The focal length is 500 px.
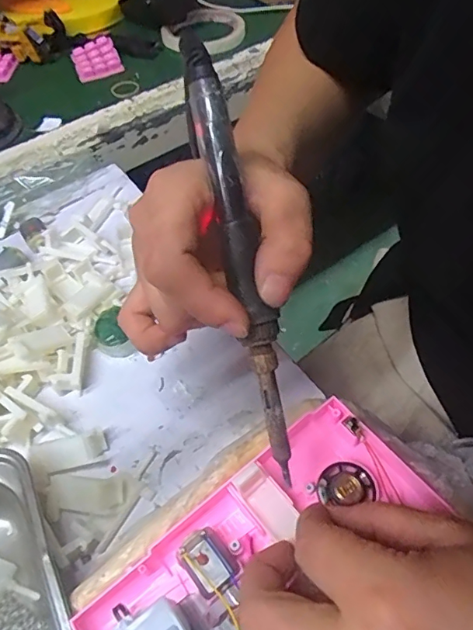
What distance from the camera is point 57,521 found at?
0.285m

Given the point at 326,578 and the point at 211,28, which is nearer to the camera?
the point at 326,578

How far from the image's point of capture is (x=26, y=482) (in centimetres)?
26.2

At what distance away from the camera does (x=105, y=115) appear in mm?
493

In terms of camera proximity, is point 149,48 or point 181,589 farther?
point 149,48

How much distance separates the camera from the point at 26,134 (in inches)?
19.70

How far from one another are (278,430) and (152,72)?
495mm

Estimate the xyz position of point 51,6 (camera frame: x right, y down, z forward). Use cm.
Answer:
(-22.5, -37.6, 61.3)

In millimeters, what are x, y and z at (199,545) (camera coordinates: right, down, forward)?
(-17, 105, 226)

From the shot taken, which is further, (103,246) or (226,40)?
(226,40)

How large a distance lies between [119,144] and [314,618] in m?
0.438

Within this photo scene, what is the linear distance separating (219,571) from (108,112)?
0.436 m

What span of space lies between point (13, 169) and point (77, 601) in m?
0.368

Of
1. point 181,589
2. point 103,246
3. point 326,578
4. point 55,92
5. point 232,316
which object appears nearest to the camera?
point 326,578

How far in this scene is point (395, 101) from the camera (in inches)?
10.96

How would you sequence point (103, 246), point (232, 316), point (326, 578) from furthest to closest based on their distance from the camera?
point (103, 246)
point (232, 316)
point (326, 578)

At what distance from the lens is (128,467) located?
0.300 m

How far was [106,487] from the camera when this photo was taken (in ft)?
0.933

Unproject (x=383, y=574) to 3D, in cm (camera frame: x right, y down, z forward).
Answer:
(4.8, 8.4, 16.1)

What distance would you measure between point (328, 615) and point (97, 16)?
696 mm

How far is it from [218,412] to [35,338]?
0.425 feet

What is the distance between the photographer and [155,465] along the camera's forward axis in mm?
300

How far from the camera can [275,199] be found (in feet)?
0.707
